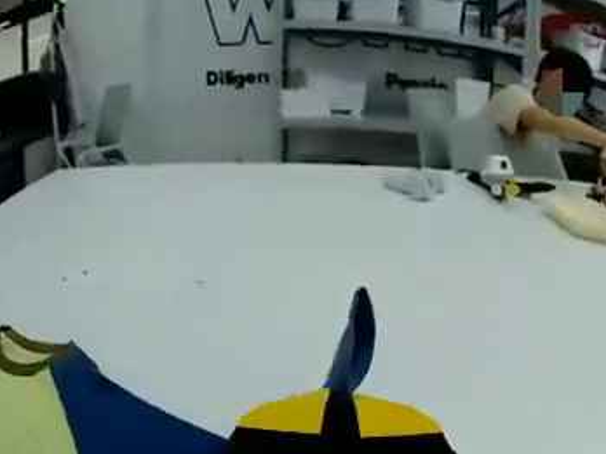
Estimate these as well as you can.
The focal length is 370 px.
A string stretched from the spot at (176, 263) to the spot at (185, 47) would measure 2.33 m.
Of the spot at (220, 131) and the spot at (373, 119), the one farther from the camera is the spot at (220, 131).
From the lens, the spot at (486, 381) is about 0.32 m away.
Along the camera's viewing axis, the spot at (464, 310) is 0.43 m out.
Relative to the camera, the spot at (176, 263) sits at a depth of 0.53 m.
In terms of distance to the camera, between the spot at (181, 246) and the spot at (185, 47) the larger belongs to the spot at (185, 47).
